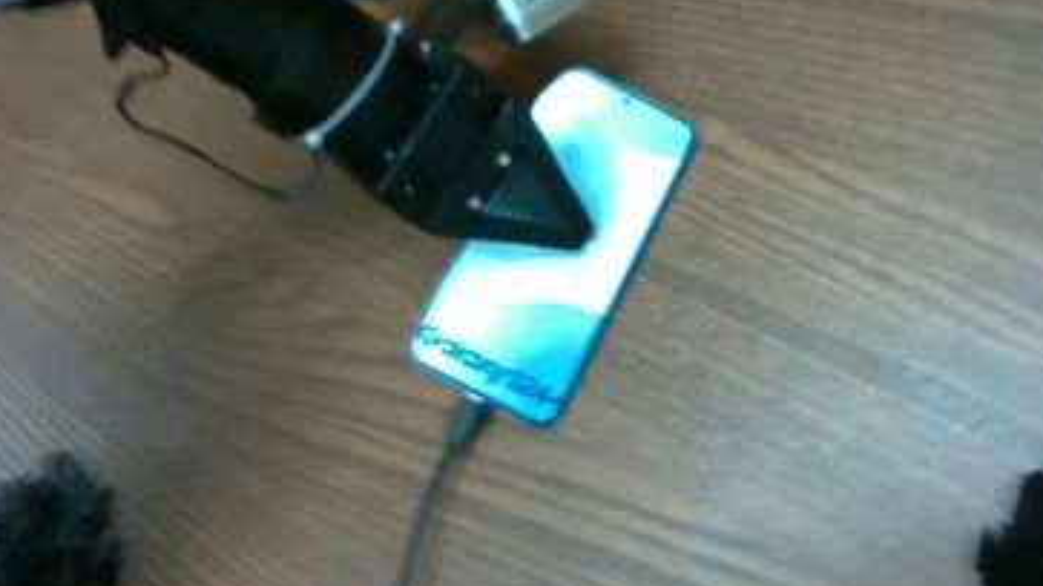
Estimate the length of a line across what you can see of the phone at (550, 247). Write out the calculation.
Physical size ≈ 16.2 cm
Opposite edges: (477, 394), (630, 91)
Size in pixels = sqrt((630 - 477)^2 + (394 - 91)^2) = 339 px
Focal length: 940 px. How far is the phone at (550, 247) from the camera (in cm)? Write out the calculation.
Distance = focal length * physical size / size in pixels = 940 * 16.2 / 339 = 44.9 cm
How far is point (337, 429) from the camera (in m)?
0.46
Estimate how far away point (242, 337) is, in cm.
49.5
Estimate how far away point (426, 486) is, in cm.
43.7
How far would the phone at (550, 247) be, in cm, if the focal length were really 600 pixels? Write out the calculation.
Distance = focal length * physical size / size in pixels = 600 * 16.2 / 339 = 28.7 cm
